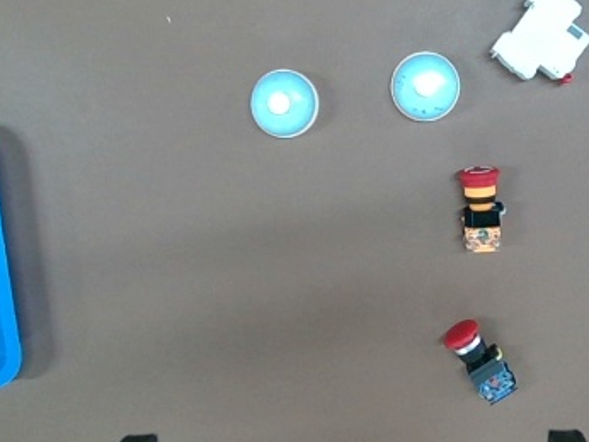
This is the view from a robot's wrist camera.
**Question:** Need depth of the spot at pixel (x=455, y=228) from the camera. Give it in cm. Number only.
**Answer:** 62.5

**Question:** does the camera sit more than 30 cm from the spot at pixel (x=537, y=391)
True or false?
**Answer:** True.

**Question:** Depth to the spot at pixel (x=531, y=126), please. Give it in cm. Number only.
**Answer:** 59.4

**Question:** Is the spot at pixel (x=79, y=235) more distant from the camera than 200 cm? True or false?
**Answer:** False.

